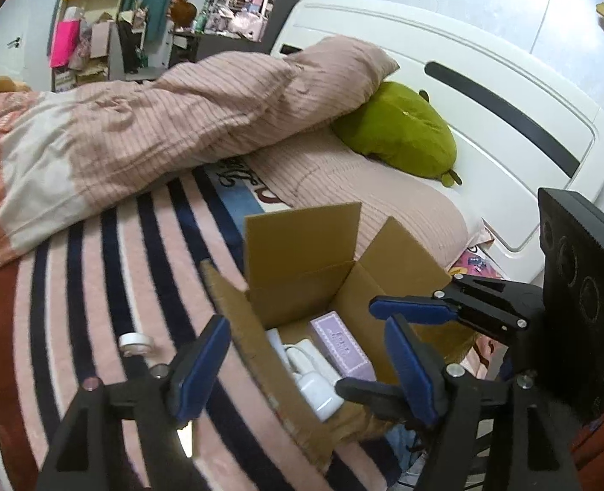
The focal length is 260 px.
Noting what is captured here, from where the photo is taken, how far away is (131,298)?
0.932 feet

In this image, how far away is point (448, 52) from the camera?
0.525m

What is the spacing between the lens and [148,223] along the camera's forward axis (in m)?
0.384

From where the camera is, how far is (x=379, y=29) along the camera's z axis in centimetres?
66.8

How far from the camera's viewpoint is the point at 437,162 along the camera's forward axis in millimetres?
539

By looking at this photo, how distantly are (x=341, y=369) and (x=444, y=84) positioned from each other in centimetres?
77.2

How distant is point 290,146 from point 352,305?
0.384 m

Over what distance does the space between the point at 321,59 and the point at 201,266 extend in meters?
0.464

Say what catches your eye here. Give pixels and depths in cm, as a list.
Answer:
- small white tape roll (135, 343): 21.7 cm
- striped bed blanket (95, 268): 29.1 cm

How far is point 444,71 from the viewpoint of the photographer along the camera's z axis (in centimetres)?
55.7

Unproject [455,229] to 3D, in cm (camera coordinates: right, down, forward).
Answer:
(30.9, -3.4, 46.1)

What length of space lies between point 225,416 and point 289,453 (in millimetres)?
79

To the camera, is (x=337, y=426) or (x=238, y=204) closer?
(x=337, y=426)

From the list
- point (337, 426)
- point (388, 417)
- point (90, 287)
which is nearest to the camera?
point (388, 417)

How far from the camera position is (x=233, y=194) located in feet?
1.641

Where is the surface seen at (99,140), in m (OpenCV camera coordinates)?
(-0.317, -0.164, 0.292)

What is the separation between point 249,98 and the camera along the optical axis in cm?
38.0

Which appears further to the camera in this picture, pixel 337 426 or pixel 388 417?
pixel 337 426
